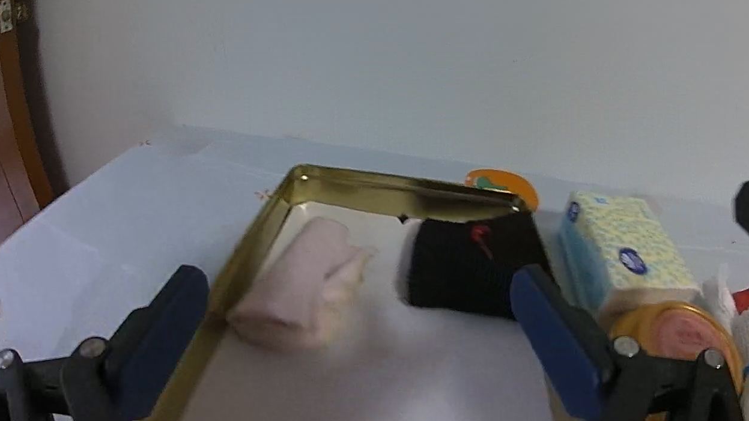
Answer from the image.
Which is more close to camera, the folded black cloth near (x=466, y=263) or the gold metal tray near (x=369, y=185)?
folded black cloth
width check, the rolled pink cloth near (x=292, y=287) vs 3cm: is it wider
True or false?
true
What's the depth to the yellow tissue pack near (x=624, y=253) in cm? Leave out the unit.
21.2
